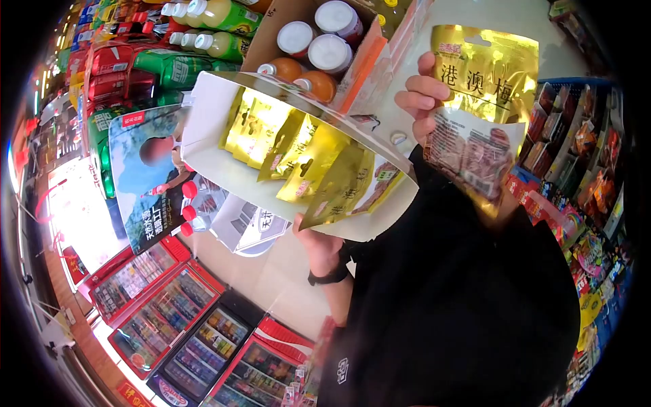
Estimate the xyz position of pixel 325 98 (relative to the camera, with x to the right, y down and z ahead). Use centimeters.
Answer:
(0.4, -19.9, 37.7)

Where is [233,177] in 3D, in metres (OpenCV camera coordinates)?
(-0.111, -0.026, 0.239)

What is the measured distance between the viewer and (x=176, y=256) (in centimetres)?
254.9

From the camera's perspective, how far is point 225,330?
86.93 inches

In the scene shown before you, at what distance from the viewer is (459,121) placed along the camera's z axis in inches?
5.40

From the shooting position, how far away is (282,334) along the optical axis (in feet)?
7.89

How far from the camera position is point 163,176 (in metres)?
0.29

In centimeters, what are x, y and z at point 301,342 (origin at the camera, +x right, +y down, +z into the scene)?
(-30.8, 199.4, 239.4)

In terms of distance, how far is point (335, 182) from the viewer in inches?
7.72

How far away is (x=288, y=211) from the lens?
250 millimetres

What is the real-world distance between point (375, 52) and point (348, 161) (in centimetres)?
48.4

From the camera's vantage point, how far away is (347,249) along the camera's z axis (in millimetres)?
341

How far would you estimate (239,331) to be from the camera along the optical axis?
7.357 ft
